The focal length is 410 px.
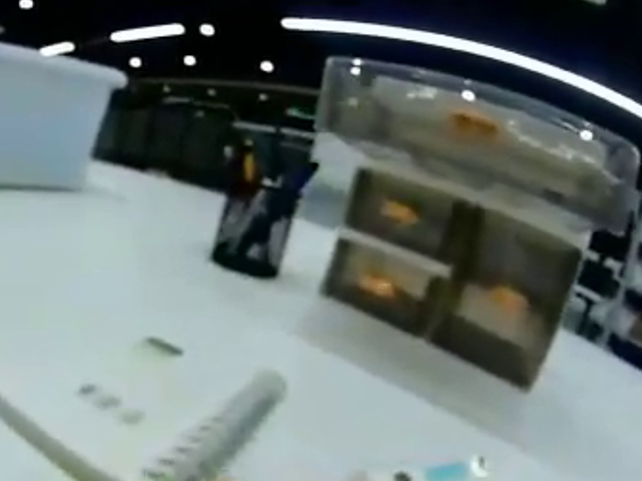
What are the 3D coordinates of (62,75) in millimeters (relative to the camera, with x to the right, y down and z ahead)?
(-398, -294, 536)

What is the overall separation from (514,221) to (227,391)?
27.4 centimetres

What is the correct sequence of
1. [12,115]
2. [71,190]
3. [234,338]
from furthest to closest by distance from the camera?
1. [71,190]
2. [12,115]
3. [234,338]

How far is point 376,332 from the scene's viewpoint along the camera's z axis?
0.357 metres

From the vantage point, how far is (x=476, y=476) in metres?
0.150

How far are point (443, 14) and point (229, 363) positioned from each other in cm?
385.4

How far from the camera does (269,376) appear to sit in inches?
7.43

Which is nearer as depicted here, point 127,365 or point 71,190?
point 127,365

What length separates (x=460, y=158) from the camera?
250 mm

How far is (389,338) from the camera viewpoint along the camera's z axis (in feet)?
1.153

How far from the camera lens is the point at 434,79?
0.841 ft

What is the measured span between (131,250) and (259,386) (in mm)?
266

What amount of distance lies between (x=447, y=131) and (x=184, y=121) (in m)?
5.633

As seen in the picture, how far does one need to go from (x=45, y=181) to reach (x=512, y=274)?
704 mm

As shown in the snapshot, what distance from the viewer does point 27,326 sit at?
0.171 m

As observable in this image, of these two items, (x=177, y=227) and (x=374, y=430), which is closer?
(x=374, y=430)

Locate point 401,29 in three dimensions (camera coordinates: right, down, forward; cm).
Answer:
(89.4, -198.3, 347.5)

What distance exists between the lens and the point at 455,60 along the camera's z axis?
4139 millimetres

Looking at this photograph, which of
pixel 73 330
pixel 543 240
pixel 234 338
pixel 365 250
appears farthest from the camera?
pixel 365 250

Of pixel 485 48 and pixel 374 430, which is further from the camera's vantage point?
pixel 485 48

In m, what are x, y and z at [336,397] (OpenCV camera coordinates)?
(0.012, 0.086, 0.217)

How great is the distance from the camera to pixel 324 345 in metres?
0.287

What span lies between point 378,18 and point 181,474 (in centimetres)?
419.9
